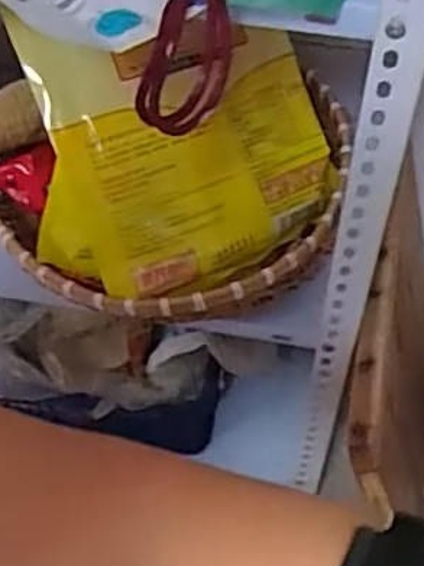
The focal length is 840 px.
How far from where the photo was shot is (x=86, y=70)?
2.280ft

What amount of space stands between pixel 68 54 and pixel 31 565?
1.618ft

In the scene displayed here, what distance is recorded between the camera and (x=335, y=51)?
0.863 metres

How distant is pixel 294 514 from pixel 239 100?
1.607ft

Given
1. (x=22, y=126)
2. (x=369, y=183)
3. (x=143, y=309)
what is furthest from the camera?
(x=22, y=126)

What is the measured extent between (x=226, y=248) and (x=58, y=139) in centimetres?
17.0

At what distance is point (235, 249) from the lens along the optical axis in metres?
0.734

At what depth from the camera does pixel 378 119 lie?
56.0 cm

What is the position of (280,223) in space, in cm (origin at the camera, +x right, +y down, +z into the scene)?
(6.1, -5.4, 75.0)

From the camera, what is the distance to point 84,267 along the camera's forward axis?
75.6 cm

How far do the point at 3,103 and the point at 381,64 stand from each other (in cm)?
40.2

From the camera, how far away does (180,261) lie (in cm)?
72.0

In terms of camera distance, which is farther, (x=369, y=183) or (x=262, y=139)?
(x=262, y=139)

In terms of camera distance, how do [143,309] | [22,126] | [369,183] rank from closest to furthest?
[369,183], [143,309], [22,126]

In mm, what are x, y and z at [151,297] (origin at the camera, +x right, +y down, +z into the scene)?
(-51, 12, 711)

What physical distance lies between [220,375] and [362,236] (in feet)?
1.415

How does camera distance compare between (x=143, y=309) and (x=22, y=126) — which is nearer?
(x=143, y=309)

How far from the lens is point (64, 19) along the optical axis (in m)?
0.467

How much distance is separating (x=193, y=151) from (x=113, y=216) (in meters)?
0.087

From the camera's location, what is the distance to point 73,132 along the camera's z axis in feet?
2.258

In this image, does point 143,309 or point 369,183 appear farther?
point 143,309

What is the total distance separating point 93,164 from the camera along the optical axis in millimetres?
697

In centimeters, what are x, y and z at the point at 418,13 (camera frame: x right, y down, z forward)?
(12.4, -16.1, 49.3)
